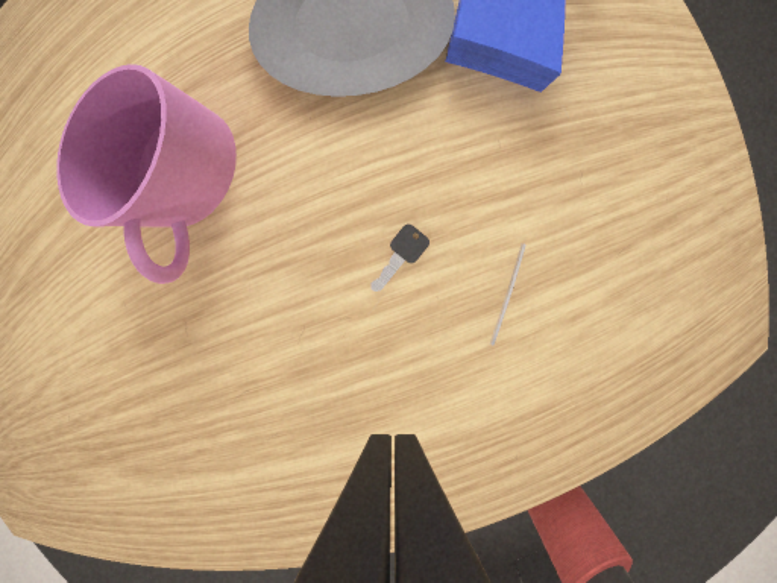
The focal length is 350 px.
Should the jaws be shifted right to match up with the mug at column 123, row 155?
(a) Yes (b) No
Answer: (b) No
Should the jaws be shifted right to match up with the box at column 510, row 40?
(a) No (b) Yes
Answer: (b) Yes
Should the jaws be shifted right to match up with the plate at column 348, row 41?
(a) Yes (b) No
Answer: (b) No
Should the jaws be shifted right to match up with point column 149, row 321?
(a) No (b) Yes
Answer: (a) No
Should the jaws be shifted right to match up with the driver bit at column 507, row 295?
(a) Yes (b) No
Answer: (a) Yes
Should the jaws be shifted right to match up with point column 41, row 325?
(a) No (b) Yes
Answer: (a) No
